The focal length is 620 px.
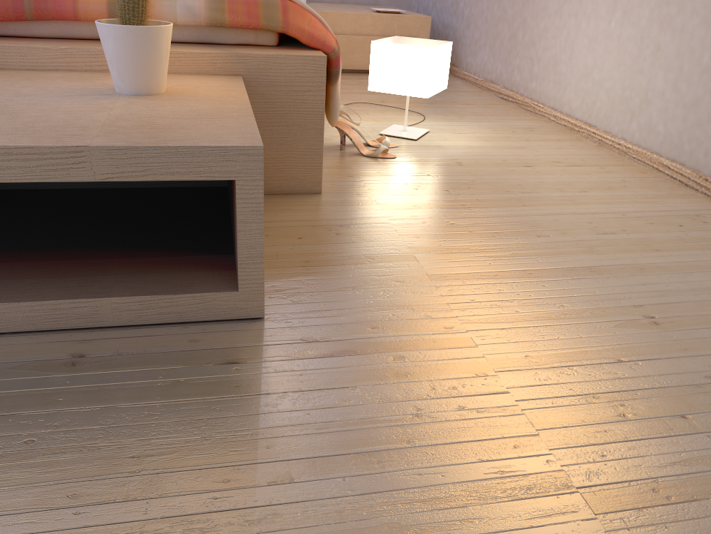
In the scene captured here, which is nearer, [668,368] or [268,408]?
[268,408]

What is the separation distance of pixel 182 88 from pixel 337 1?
3347mm

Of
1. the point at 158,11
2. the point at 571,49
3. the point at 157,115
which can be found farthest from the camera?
the point at 571,49

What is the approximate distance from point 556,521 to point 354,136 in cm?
155

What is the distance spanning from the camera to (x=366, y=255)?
134 centimetres

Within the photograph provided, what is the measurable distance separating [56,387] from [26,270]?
29 centimetres

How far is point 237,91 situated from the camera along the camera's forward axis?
1.32 m

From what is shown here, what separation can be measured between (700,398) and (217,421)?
716 mm

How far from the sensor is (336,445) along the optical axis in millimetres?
801

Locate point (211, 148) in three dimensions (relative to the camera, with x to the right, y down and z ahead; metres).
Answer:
(-0.22, -0.18, 0.93)

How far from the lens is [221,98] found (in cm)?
124

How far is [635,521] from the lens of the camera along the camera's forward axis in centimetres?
72

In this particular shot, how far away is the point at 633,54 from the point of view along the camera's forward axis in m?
2.19

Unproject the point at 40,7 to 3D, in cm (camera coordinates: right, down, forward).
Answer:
(-72, -60, 142)

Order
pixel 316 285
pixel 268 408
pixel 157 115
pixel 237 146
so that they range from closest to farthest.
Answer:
1. pixel 268 408
2. pixel 237 146
3. pixel 157 115
4. pixel 316 285

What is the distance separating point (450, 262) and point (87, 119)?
755 millimetres

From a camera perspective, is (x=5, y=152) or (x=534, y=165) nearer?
(x=5, y=152)

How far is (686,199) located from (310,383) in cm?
143

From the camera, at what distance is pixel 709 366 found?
102cm

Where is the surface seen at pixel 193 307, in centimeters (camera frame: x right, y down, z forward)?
(-27, 7, 104)

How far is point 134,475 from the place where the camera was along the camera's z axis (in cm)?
73

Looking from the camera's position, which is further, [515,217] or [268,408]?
[515,217]

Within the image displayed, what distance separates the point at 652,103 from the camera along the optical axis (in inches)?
83.1
